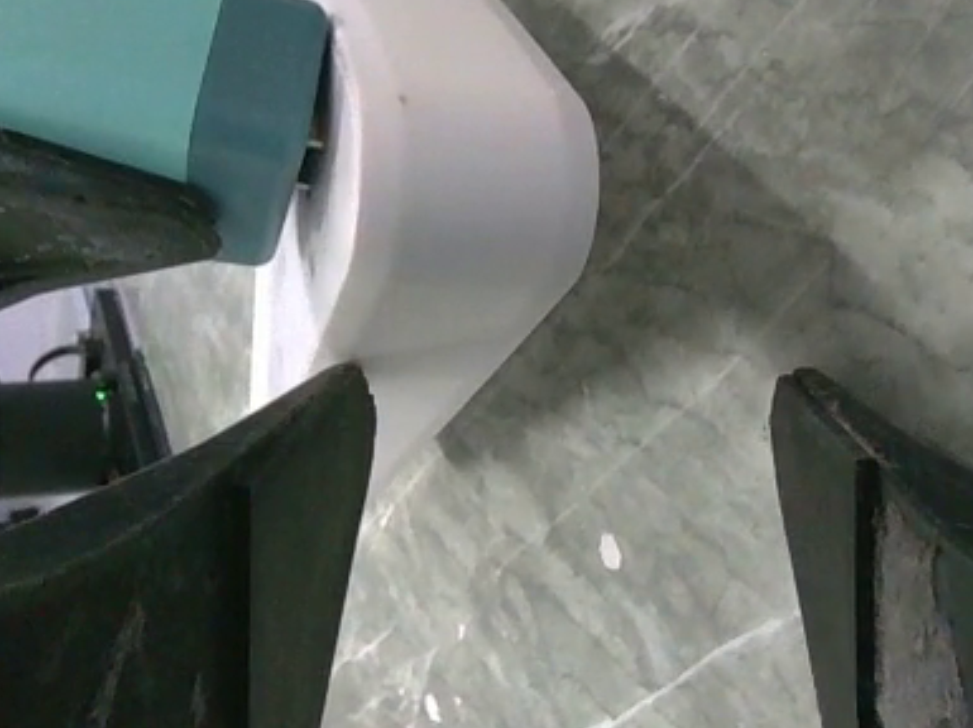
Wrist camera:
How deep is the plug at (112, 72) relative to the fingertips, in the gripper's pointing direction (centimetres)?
About 1.0 cm.
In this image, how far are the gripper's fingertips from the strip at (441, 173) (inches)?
About 1.8 in.
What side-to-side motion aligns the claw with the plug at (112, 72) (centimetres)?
Left: 5.6 cm.
